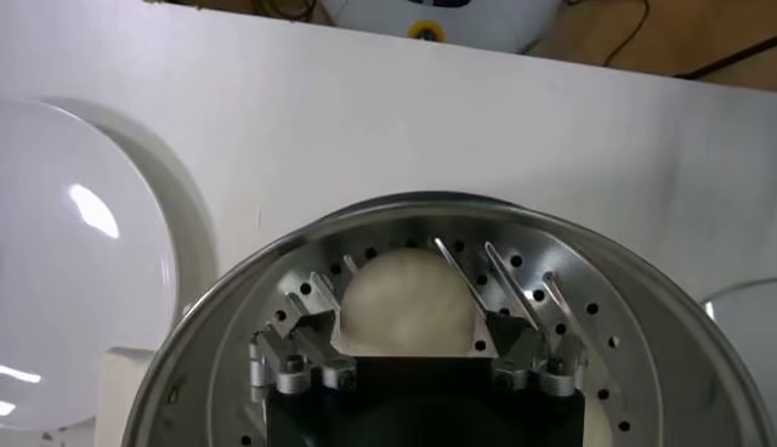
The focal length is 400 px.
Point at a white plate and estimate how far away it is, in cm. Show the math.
Pixel: (88, 255)
Endpoints: (88, 124), (88, 417)
Apparent span = 417 - 124 = 293 px
Real span: about 28.8 cm
Distance = focal length * real span / apparent span = 400 * 28.8 / 293 = 39.3 cm
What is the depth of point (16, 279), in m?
0.400
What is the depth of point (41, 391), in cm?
40.7
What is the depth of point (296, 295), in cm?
24.4
